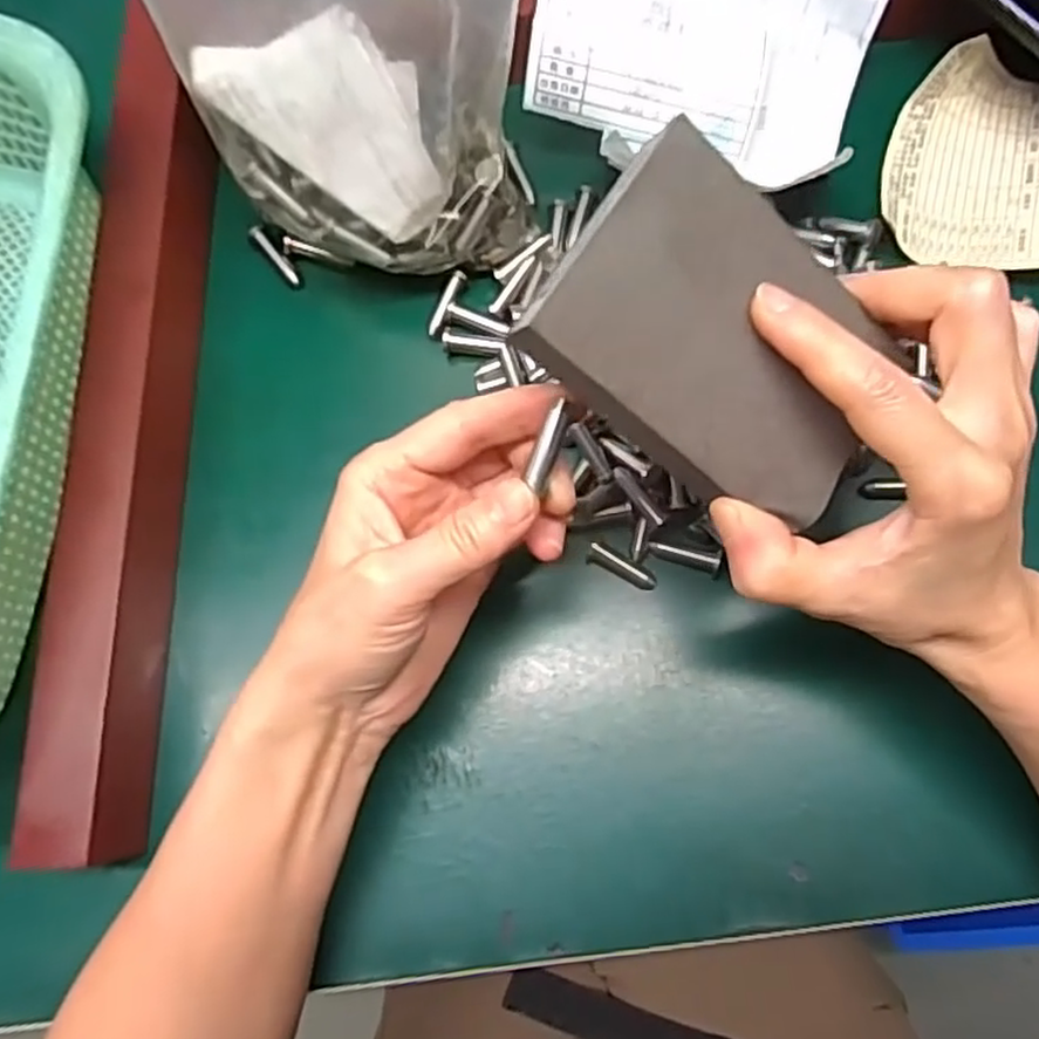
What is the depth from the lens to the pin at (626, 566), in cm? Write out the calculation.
Edges: (589, 548), (656, 585)
Actual span parallel to the image plane: about 3.1 cm
Apparent span = sqrt((656 - 589)^2 + (585 - 548)^2) = 77 px
Focal length: about 810 px
Distance = focal length * actual span / apparent span = 810 * 3.1 / 77 = 32.6 cm
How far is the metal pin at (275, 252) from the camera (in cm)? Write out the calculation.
Edges: (252, 224), (303, 286)
Actual span parallel to the image plane: about 3.6 cm
Apparent span = sqrt((303 - 252)^2 + (286 - 224)^2) = 80 px
Distance = focal length * actual span / apparent span = 810 * 3.6 / 80 = 36.5 cm
